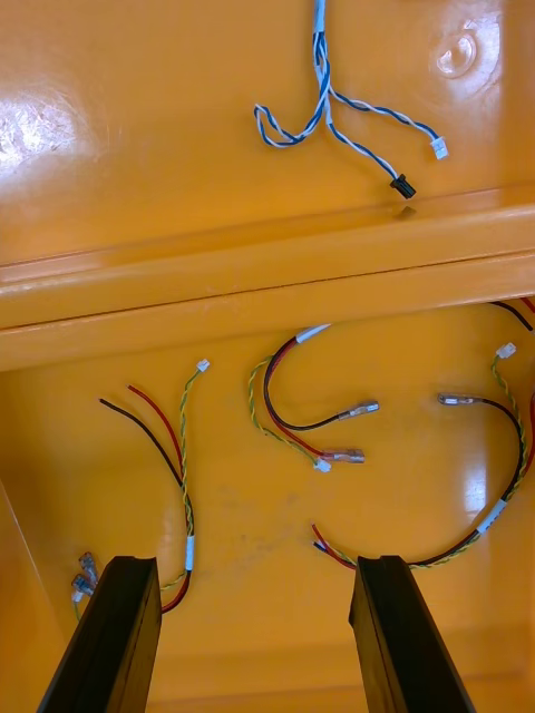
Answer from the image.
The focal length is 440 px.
Identify whichever of the spot at pixel 372,21 and the spot at pixel 269,538 lies farther from the camera. -> The spot at pixel 269,538.
How far is the spot at pixel 266,226 from where the picture was taken? Give it in centimetres. A rough figure will do. -> 19cm.
Does the camera see the spot at pixel 186,617 from a shorter distance than the spot at pixel 482,414? -> No.
13cm: is the spot at pixel 193,694 farther than that from the camera? -> Yes.
Using depth, how far is the spot at pixel 186,617 from the spot at pixel 269,538? Give it in centimetres. A rough figure will do. -> 8cm.
Is the spot at pixel 47,520 more than 15cm from where the picture was taken? -> Yes.
